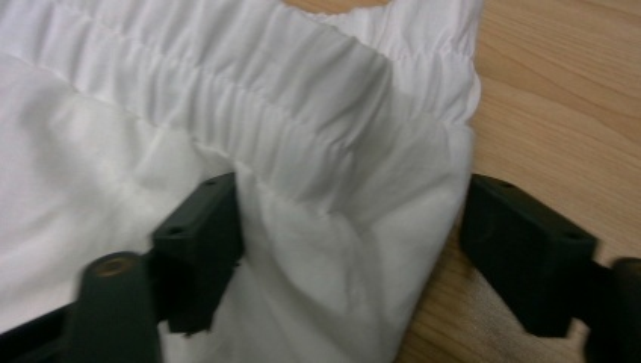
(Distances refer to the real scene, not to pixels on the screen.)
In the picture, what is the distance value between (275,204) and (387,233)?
1.21 inches

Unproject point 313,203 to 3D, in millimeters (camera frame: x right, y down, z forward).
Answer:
(-2, 6, 89)

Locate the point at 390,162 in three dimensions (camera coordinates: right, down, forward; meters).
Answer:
(0.020, -0.005, 0.093)

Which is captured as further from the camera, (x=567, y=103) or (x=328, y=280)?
(x=567, y=103)

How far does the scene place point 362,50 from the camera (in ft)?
0.316

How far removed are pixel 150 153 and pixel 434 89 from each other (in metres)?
0.089

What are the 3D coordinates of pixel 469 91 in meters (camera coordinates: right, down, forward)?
(0.046, -0.028, 0.101)

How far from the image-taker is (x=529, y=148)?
4.62 inches

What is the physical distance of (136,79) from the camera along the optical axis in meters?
0.109

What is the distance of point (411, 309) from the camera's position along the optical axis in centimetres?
8.1

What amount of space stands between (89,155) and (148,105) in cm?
2.4

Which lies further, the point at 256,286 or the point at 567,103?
the point at 567,103

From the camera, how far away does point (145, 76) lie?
108mm

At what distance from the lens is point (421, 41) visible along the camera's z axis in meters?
0.107

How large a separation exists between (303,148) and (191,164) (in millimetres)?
34

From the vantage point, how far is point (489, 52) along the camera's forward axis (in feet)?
0.441

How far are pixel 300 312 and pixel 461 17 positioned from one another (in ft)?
0.344

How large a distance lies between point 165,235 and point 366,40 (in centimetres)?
9.0

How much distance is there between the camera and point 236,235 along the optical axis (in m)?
0.088

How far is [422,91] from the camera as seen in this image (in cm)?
10.0
